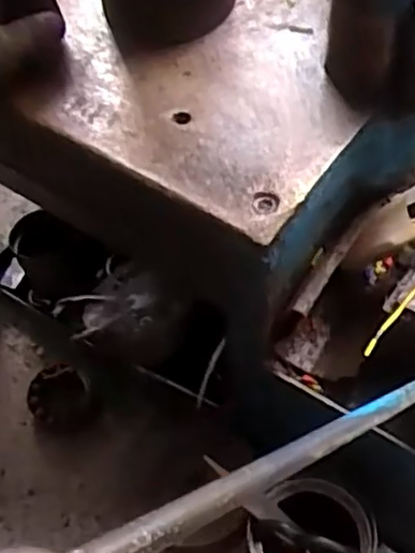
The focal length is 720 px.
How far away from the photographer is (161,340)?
2.906 feet

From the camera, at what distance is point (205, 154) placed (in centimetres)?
55.3

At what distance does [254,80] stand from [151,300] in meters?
0.388

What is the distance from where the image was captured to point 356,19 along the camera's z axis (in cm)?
55.9

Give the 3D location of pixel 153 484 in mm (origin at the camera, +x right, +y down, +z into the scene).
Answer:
(-64, 247, 836)

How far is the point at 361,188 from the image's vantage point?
614 millimetres

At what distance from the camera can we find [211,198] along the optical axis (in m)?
0.526

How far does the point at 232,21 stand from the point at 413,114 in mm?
173

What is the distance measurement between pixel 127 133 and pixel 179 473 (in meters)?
0.422

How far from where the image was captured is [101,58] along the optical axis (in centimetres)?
61.8

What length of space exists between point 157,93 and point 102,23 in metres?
0.100

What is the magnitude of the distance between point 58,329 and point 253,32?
475 mm

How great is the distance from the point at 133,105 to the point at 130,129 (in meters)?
0.028

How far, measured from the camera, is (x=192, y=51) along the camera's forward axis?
604mm

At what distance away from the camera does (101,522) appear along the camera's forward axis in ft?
2.780

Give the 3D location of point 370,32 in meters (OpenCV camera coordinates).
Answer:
(0.121, -0.178, 0.556)

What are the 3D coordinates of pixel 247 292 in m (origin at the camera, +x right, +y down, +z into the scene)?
(0.031, 0.013, 0.571)

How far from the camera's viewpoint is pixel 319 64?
0.601 meters
